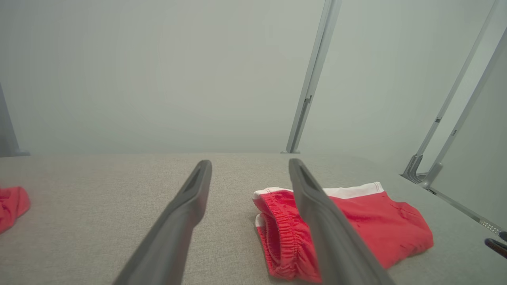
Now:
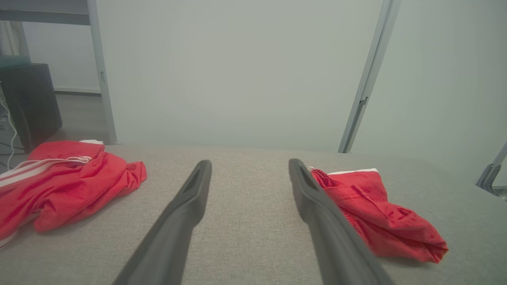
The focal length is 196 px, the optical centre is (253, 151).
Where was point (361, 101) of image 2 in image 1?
[306, 99]
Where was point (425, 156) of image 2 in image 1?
[363, 151]
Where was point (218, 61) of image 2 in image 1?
[148, 51]
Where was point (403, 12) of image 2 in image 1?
[343, 13]
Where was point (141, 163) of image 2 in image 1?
[19, 188]
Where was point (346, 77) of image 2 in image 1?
[291, 75]
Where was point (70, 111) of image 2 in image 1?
out of view
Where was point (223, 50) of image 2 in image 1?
[154, 38]
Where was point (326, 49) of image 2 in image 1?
[270, 45]
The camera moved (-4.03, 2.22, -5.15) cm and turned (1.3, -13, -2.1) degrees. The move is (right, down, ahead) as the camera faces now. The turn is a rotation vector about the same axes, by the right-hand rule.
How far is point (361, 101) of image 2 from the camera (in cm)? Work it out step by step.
Match in image 1: (306, 99)
Lens distortion: small
Without the rotation = (306, 99) rotated by (-1.3, 13, 2.1) degrees = (359, 102)
Shift in x = 359 - 361 = -2 px, too small to triangulate
Depth ≈ 79.7 cm
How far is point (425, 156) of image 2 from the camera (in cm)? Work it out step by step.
Match in image 1: (363, 151)
Lens distortion: too large to triangulate
Depth ≈ 93.3 cm
